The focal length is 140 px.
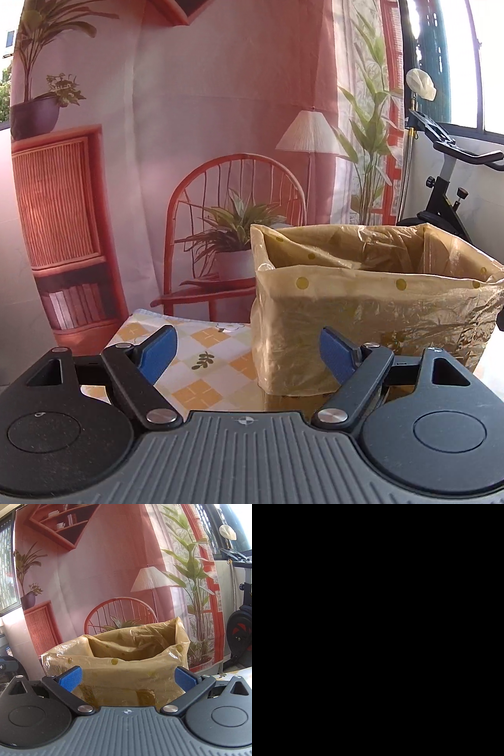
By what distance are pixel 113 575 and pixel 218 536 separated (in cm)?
133.3

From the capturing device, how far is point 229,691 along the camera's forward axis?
2.39 inches

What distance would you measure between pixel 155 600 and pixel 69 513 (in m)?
0.736

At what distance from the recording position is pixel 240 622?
88.4 cm

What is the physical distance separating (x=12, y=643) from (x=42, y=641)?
2.141 feet

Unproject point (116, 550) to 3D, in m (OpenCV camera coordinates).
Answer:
(-0.051, -0.415, 0.677)

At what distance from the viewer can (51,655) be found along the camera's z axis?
267 millimetres

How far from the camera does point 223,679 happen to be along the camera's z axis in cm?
36.1

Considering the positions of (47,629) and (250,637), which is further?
(250,637)

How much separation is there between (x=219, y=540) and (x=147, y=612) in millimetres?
1287

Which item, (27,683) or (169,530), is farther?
(169,530)

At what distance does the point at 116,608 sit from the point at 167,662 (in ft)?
1.965

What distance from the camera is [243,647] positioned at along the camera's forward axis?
0.893 metres

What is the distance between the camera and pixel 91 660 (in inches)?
8.03

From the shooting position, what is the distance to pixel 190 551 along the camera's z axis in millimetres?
721

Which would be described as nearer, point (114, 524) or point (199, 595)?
point (114, 524)

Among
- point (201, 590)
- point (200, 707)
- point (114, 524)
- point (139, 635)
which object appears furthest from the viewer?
point (201, 590)

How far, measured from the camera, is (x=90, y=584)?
700 mm

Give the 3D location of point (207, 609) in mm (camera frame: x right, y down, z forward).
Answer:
(520, -130, 809)

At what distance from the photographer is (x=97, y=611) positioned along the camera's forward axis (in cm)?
73.2

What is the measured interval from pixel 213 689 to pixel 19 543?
1.041 metres

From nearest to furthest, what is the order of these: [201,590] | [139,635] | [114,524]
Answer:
[139,635]
[114,524]
[201,590]

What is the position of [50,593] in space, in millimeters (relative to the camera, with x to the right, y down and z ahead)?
(-402, -194, 675)
